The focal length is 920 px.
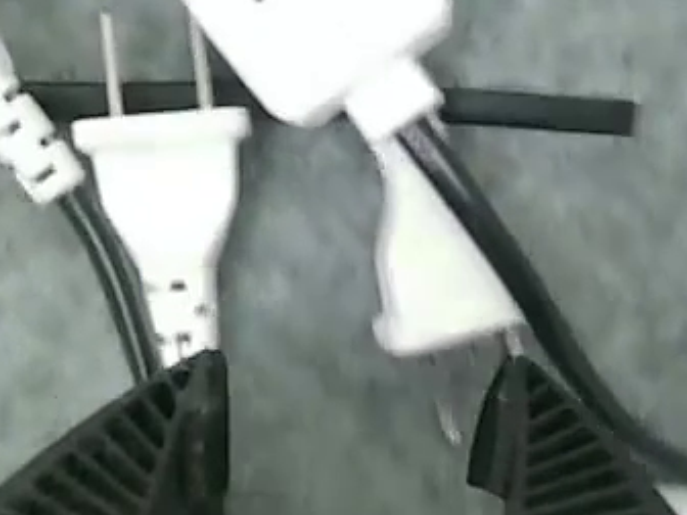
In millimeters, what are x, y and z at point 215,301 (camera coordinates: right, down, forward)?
(-19, 7, 138)

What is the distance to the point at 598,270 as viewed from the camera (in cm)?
15.3

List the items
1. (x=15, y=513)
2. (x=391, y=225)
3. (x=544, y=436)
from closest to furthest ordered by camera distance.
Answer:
(x=15, y=513) < (x=544, y=436) < (x=391, y=225)

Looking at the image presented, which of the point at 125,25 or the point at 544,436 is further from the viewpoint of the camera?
the point at 125,25

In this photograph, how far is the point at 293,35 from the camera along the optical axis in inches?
4.74

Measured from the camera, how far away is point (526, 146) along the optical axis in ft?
0.494

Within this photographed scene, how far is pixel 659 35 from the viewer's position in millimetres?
155

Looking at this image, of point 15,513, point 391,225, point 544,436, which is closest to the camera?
point 15,513

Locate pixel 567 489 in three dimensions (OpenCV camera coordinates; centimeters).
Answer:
(2.4, 2.5, 10.3)

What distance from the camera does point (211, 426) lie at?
0.375ft

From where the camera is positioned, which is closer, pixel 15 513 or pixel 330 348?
pixel 15 513

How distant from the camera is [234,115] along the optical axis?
132 millimetres

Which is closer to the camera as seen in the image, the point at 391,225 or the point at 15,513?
the point at 15,513

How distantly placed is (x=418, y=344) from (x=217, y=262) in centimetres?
3.2

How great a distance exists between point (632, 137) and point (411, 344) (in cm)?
5.4

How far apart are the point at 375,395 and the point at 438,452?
0.045 ft

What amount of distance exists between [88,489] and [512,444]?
5.0 cm

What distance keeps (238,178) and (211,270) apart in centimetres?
1.4

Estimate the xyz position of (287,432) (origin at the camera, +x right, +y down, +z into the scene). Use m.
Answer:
(-0.009, 0.027, 0.142)

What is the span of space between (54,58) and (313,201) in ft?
0.147

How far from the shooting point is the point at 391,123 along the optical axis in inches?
4.97

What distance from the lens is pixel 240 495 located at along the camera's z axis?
140 mm

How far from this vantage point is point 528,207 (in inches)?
5.92
